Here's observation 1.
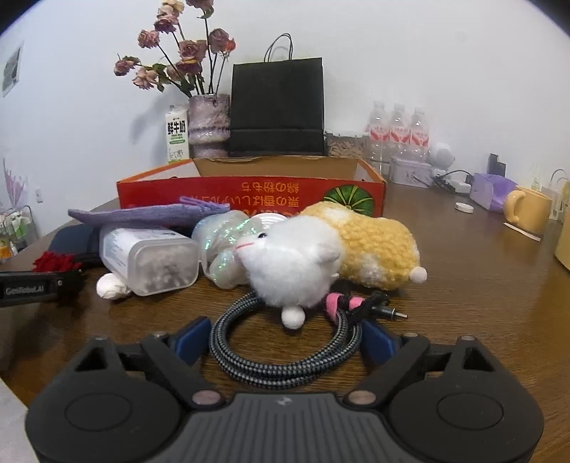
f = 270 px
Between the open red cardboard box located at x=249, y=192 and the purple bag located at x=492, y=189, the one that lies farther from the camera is the purple bag.
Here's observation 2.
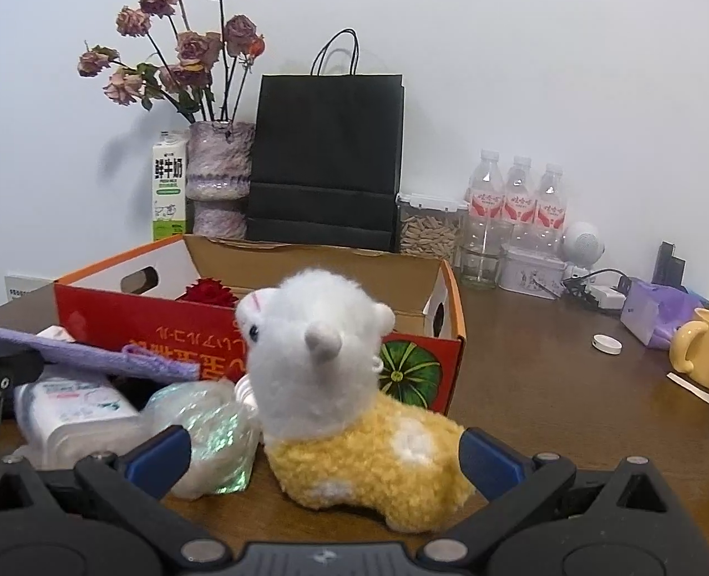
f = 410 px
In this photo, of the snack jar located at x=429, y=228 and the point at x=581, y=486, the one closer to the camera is the point at x=581, y=486.
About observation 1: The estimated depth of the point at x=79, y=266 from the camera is 8.2 inches.
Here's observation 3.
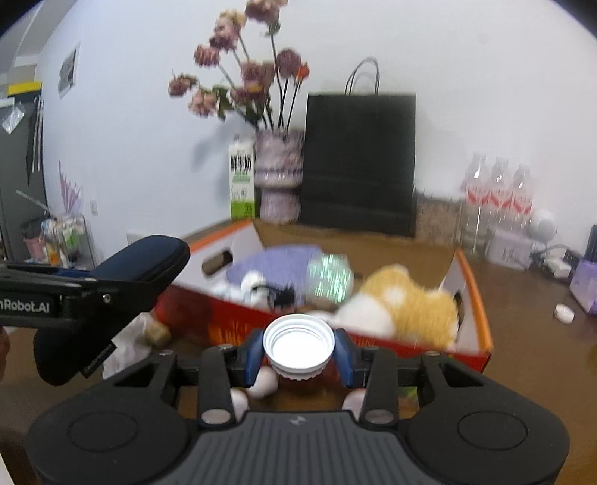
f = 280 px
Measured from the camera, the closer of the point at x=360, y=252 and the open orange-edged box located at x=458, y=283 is the open orange-edged box located at x=458, y=283.
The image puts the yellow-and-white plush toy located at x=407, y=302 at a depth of 9.2 inches.
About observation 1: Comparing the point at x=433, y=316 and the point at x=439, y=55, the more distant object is the point at x=439, y=55.
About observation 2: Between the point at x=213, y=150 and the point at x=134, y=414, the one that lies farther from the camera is the point at x=213, y=150.
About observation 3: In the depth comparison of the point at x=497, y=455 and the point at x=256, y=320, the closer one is the point at x=497, y=455.
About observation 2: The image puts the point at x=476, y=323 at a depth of 19.4 inches.
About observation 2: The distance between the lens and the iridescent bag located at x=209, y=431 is 7.3 inches.
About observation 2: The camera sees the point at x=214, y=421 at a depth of 7.4 inches.
